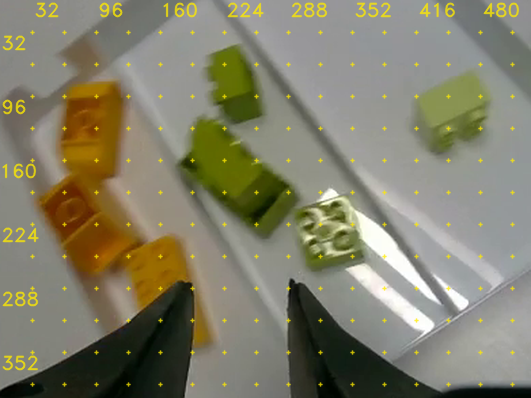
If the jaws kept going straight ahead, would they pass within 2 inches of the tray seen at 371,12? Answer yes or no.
no

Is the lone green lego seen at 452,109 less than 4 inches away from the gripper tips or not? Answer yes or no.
no

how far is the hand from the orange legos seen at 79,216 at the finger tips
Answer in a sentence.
The Euclidean distance from the gripper fingertips to the orange legos seen at 79,216 is 7.0 inches.

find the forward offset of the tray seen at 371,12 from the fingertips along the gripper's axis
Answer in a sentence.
Ignoring sideways offset, the tray seen at 371,12 is ahead of the fingertips along the gripper's pointing direction by 8.8 inches.

